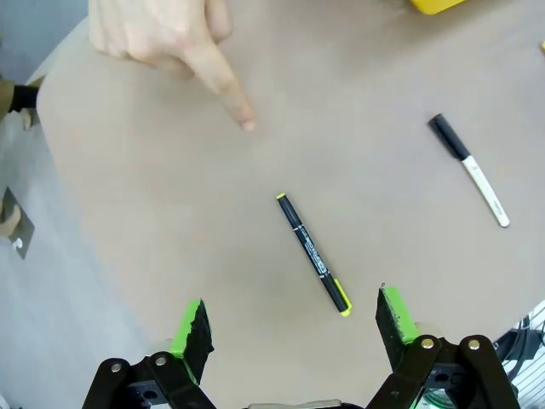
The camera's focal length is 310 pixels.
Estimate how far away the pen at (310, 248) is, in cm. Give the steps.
Physical size ≈ 13.5 cm
Edge pixels: (279, 195), (349, 314)
Size in the image = √((349 - 279)² + (314 - 195)²) = 138 px
Distance = focal length × physical size / size in the image = 310 × 13.5 / 138 = 30.3 cm
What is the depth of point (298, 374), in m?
0.31
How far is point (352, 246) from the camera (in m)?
0.29
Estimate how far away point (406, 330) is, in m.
0.10
